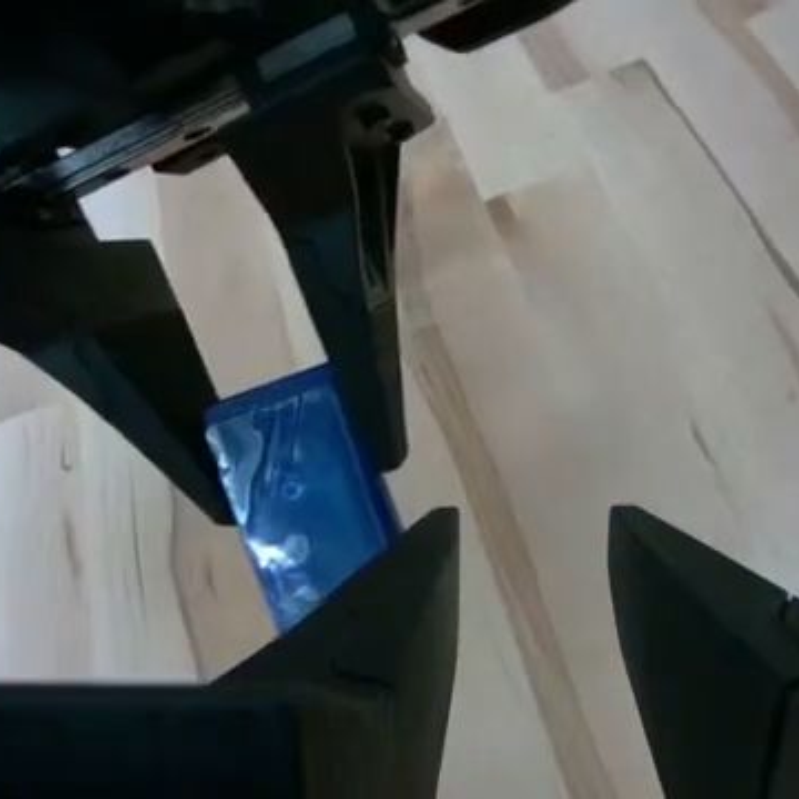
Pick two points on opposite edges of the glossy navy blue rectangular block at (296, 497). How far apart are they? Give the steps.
Real size ~ 3.1 cm
Opposite edges: (239, 521), (371, 468)
Apparent size = sqrt((371 - 239)**2 + (521 - 468)**2) = 142 px
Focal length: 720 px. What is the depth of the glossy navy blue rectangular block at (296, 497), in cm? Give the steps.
Distance from the camera = focal length * real size / apparent size = 720 * 3.1 / 142 = 15.7 cm
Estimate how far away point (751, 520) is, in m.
0.213
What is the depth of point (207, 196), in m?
0.313
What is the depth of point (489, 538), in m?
0.225
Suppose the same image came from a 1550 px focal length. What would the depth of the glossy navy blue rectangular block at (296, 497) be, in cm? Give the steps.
Distance from the camera = focal length * real size / apparent size = 1550 * 3.1 / 142 = 33.8 cm
